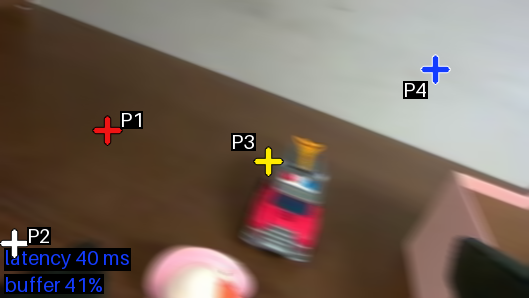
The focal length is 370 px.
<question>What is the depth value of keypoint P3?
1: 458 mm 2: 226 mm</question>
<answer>1</answer>
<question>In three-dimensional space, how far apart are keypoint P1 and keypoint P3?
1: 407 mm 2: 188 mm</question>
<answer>2</answer>
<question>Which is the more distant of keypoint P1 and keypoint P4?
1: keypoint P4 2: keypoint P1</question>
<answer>1</answer>
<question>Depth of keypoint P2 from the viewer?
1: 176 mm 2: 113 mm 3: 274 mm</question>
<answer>3</answer>
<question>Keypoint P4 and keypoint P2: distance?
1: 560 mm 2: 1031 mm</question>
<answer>1</answer>
